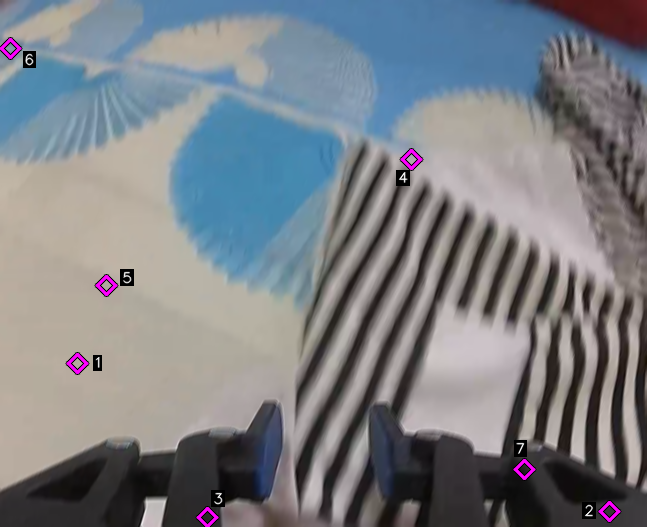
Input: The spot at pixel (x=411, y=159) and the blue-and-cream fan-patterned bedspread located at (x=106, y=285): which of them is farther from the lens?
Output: the spot at pixel (x=411, y=159)
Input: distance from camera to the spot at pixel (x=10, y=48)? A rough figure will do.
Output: 482 millimetres
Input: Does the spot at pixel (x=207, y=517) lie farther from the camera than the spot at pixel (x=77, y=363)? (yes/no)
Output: no
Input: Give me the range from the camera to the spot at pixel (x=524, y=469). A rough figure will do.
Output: 81 millimetres
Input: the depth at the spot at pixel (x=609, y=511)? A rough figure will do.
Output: 58 millimetres
